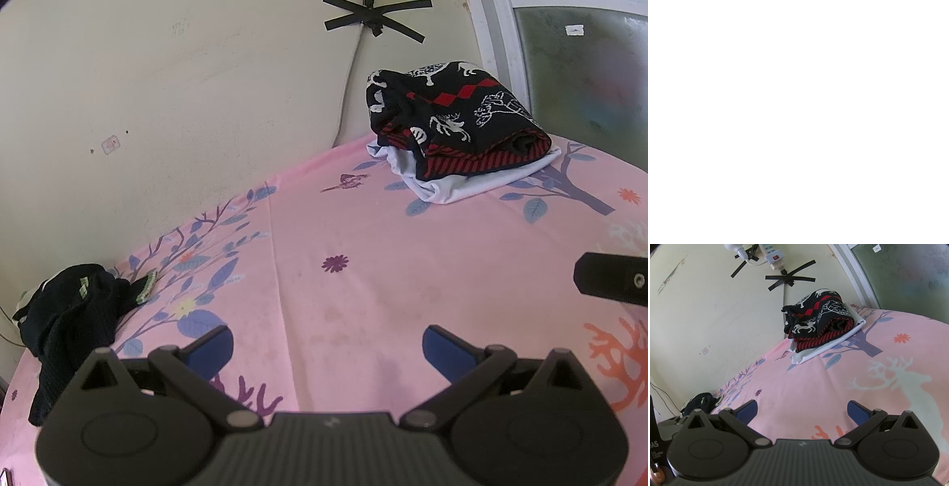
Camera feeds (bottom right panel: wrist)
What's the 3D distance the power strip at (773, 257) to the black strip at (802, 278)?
151 mm

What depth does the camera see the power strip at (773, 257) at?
366 mm

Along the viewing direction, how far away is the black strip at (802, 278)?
469 mm

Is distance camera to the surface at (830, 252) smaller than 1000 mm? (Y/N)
Y

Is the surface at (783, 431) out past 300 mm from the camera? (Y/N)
N

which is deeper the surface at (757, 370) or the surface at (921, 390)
The surface at (757, 370)

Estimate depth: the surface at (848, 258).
386 mm

